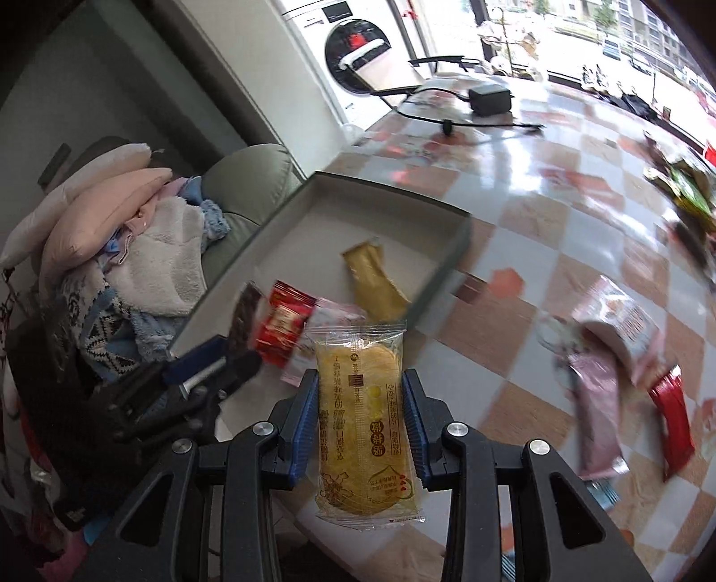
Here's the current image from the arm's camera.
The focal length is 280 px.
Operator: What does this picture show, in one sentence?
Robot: A robot gripper holds a clear-wrapped yellow snack in front of an open box, with more wrapped packets in the box and on the table.
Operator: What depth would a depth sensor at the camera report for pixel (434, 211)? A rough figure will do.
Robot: 0.23m
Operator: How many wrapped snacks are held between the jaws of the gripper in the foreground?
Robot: Just one
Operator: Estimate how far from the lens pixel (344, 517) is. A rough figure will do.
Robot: 0.10m
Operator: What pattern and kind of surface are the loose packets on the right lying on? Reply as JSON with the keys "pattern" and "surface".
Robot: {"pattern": "checkered", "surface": "table"}
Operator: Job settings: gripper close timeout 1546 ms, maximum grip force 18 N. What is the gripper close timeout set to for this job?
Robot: 1546 ms
